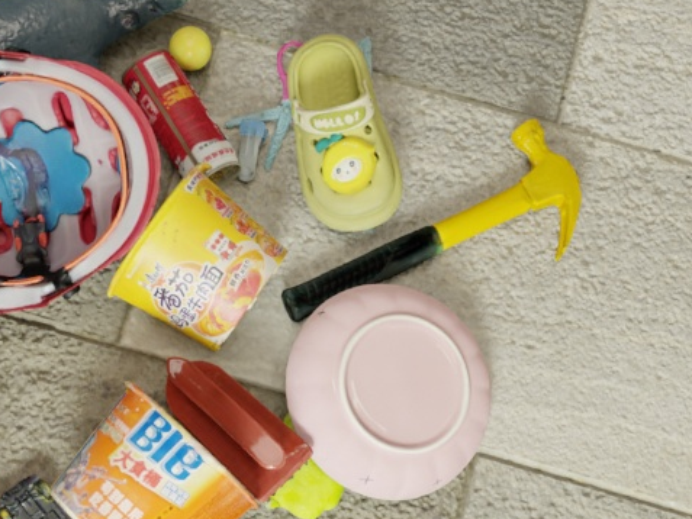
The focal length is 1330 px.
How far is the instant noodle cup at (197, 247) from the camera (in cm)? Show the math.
Edges: (203, 170), (114, 298)
Physical size across the line of sight ≈ 13.5 cm
Apparent size = √((203 - 114)² + (298 - 170)²) = 156 px
Depth = focal length × physical size / apparent size = 1330 × 13.5 / 156 = 115.1 cm
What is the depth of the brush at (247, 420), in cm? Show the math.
Edges: (169, 359), (288, 479)
Physical size across the line of sight ≈ 14.4 cm
Apparent size = √((288 - 169)² + (479 - 359)²) = 169 px
Depth = focal length × physical size / apparent size = 1330 × 14.4 / 169 = 113.3 cm
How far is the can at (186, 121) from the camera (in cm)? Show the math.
Edges: (140, 59), (214, 174)
Physical size across the line of sight ≈ 12.5 cm
Apparent size = √((214 - 140)² + (174 - 59)²) = 137 px
Depth = focal length × physical size / apparent size = 1330 × 12.5 / 137 = 121.4 cm
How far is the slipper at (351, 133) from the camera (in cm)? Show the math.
Edges: (323, 35), (361, 232)
Physical size across the line of sight ≈ 18.1 cm
Apparent size = √((361 - 323)² + (232 - 35)²) = 201 px
Depth = focal length × physical size / apparent size = 1330 × 18.1 / 201 = 119.8 cm
